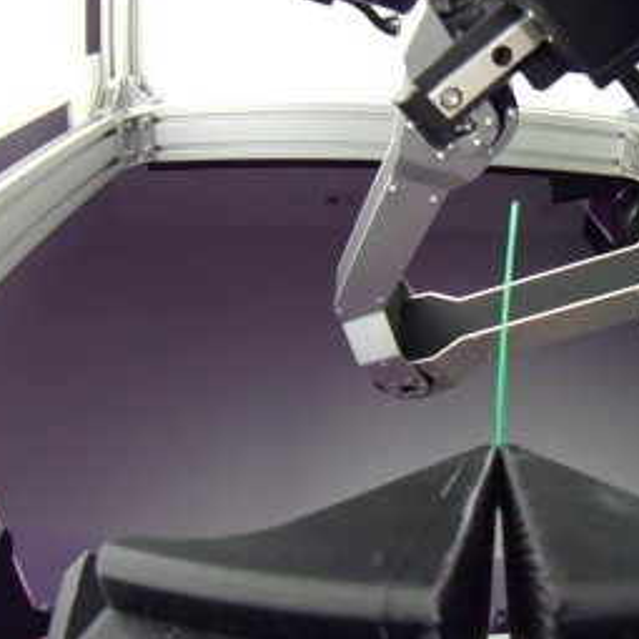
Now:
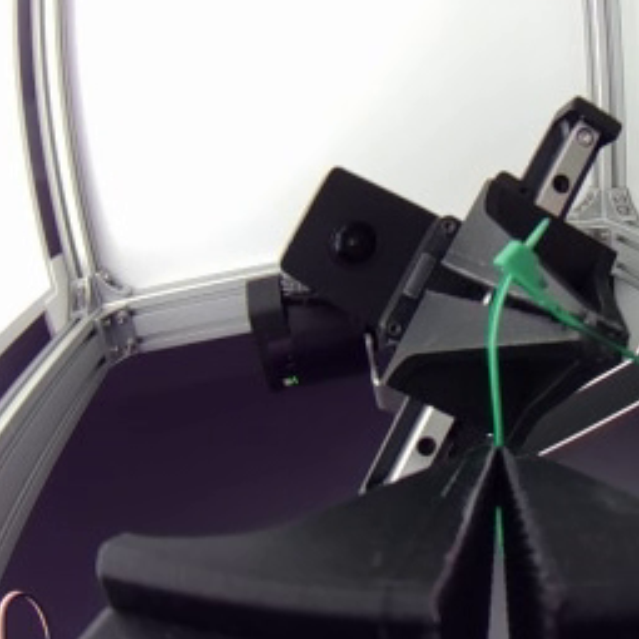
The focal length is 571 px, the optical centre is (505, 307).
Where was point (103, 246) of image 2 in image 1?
[141, 50]
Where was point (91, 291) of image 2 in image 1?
[120, 93]
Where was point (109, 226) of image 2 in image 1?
[147, 31]
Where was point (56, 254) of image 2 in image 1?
[93, 52]
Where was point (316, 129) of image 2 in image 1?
out of view
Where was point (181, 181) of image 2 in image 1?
[233, 0]
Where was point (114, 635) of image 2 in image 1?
on the gripper
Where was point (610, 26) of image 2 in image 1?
out of view
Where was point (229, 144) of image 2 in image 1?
out of view
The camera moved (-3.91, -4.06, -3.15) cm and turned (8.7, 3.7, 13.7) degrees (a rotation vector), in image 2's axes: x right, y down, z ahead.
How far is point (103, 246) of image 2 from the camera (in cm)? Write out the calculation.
Match in image 1: (141, 50)
Lens distortion: too large to triangulate
Depth by eye ≈ 62.7 cm
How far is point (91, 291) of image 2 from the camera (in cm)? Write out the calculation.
Match in image 1: (120, 93)
Lens distortion: too large to triangulate
Depth by eye ≈ 59.3 cm
